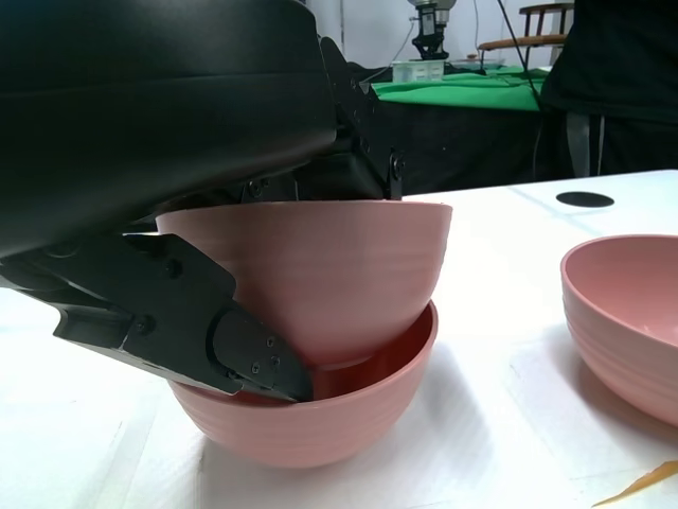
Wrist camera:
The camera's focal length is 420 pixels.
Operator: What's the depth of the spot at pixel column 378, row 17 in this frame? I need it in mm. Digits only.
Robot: 1880
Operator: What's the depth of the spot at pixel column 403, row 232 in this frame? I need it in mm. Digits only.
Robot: 125
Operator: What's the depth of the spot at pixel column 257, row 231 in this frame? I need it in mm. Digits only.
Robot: 115
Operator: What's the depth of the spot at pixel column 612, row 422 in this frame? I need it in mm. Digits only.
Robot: 192
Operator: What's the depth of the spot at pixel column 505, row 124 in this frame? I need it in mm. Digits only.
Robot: 848
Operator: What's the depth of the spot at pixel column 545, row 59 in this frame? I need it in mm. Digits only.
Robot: 1123
